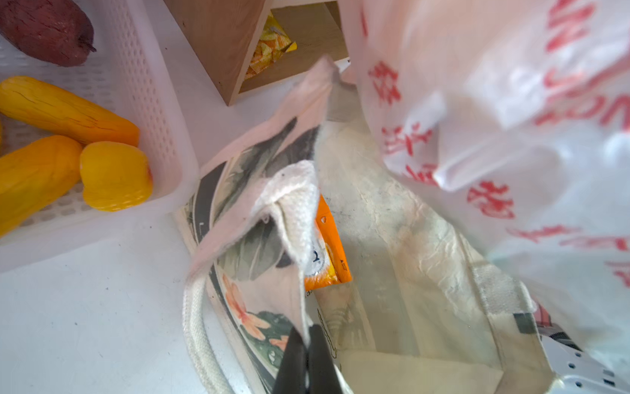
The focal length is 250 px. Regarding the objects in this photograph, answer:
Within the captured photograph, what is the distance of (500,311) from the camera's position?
0.24 m

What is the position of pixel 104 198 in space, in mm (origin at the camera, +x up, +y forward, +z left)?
(-1, 243, 210)

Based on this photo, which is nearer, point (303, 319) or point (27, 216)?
point (303, 319)

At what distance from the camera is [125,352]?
0.26 metres

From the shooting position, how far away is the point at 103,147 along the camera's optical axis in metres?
0.25

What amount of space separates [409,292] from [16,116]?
41.7cm

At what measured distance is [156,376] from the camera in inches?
10.42

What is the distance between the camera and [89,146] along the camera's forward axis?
0.790 feet

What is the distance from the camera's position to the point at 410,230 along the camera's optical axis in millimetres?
276

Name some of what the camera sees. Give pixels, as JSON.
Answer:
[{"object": "white lattice basket", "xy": [160, 104]}, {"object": "orange snack packet", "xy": [332, 257]}]

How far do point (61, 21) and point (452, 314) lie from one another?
1.568 feet

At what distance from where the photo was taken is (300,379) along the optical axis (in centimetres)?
6.8

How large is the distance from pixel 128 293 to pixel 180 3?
358 millimetres

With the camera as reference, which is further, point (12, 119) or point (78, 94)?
point (78, 94)

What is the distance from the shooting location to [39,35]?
233mm

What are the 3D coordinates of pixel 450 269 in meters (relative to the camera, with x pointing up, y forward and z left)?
(-0.069, 0.262, -0.137)

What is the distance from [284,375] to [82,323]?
0.978ft

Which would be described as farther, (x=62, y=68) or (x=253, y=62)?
(x=253, y=62)
